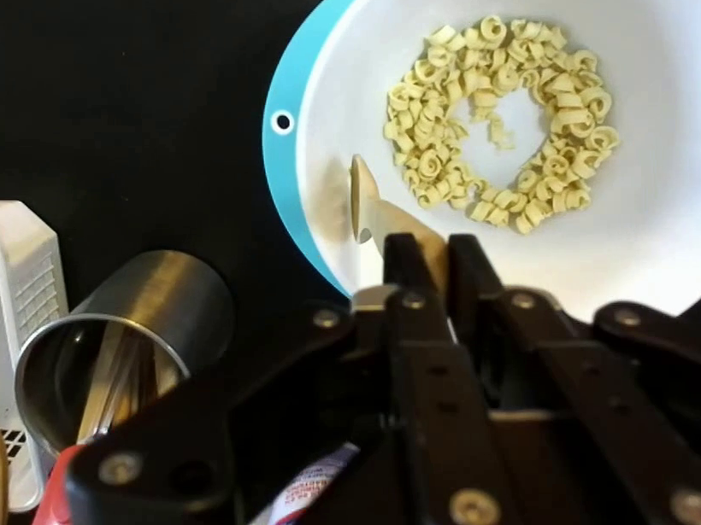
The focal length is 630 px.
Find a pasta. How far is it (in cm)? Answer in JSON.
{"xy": [492, 57], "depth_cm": 50.2}
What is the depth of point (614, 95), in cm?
48.5
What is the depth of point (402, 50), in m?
0.48
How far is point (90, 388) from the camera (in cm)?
53.2
